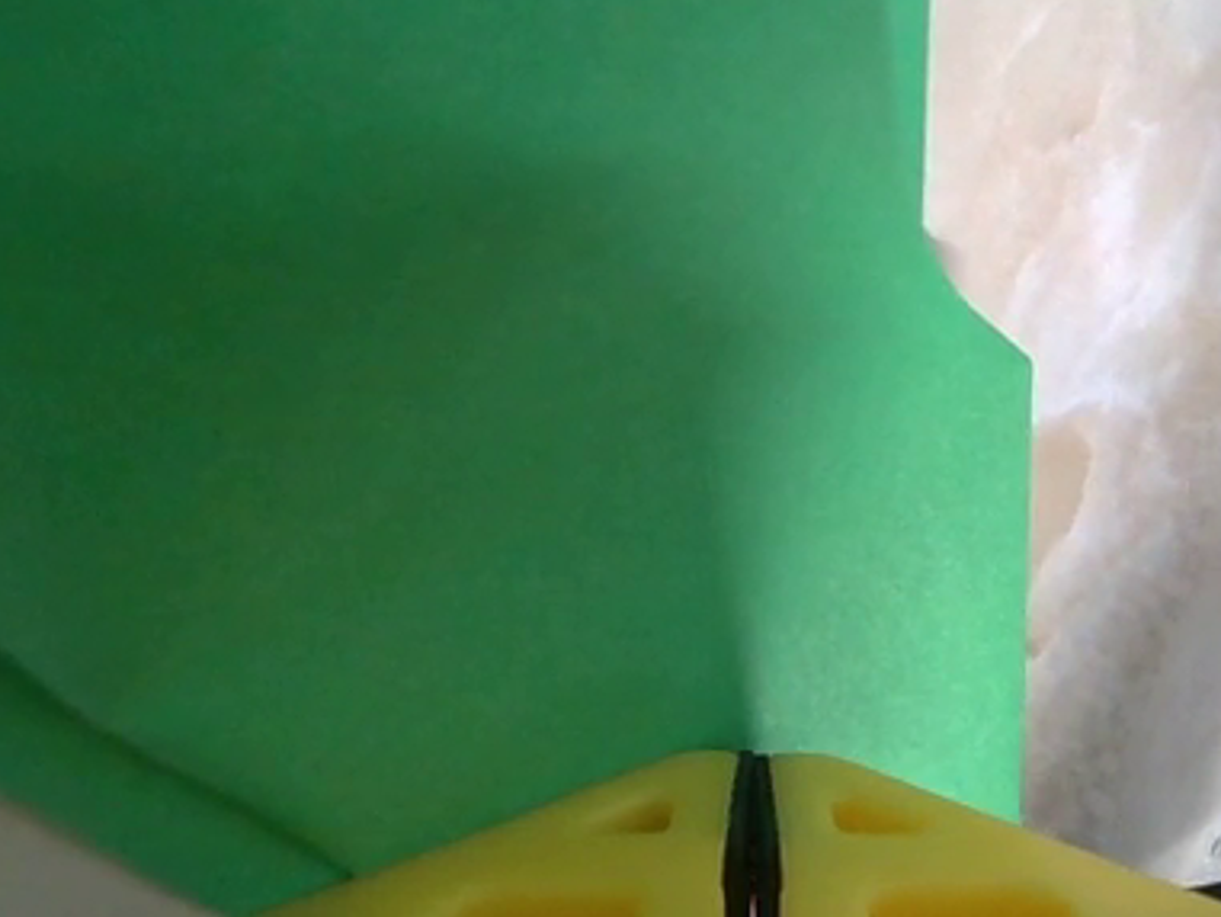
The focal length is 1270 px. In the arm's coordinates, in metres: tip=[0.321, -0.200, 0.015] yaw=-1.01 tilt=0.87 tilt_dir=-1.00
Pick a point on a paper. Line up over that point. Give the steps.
Paper: pixel (379, 149)
Spot straight below the gripper: (710, 783)
Gap right in the image ≈ -0.022 m
Gap up in the image ≈ 0.055 m
Image right, in the arm's axes = (cos(yaw), sin(yaw)) = (cos(-1.01), sin(-1.01)) = (0.532, -0.847)
Image up, in the arm's axes = (-sin(yaw), cos(yaw)) = (0.847, 0.532)
Move = gap right × image right + gap up × image up = -0.022 × (0.532, -0.847) + 0.055 × (0.847, 0.532) = (0.035, 0.048) m
Goal = tip + move = (0.321, -0.200) + (0.035, 0.048) = (0.356, -0.152) m
Distance to move = √(0.035² + 0.048²) = 0.059 m
Lined up to begin with (within 0.02 m)? 0.059 ≥ 0.02, so no
